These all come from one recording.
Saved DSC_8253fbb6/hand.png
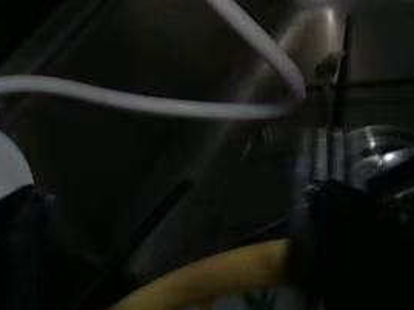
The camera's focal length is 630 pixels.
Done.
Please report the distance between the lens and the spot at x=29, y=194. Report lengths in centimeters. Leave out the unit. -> 10.2
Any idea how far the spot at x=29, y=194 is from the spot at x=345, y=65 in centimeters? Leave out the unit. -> 52.3
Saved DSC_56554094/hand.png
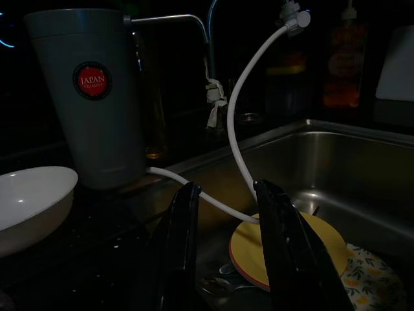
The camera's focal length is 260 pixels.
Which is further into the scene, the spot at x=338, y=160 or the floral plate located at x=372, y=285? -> spot at x=338, y=160
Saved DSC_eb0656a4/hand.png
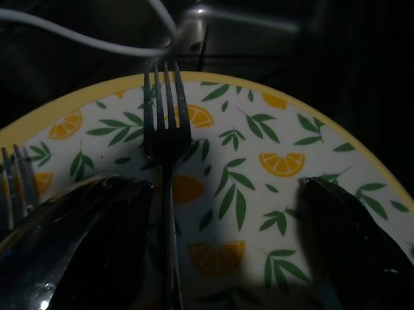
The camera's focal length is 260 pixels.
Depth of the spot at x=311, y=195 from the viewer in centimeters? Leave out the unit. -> 10.3
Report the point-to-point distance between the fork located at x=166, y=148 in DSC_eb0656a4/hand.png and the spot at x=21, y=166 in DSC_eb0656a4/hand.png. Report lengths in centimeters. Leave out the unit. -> 6.6
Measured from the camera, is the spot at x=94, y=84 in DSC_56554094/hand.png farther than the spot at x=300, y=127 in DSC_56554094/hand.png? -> no
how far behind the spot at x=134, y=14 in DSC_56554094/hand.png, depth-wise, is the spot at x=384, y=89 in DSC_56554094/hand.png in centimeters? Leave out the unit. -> 33.2
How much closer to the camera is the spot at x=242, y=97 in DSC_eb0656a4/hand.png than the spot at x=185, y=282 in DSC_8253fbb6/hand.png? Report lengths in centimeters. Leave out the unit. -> 5.4
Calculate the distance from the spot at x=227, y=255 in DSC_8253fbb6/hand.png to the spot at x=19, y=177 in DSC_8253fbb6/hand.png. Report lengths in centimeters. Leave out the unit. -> 8.3
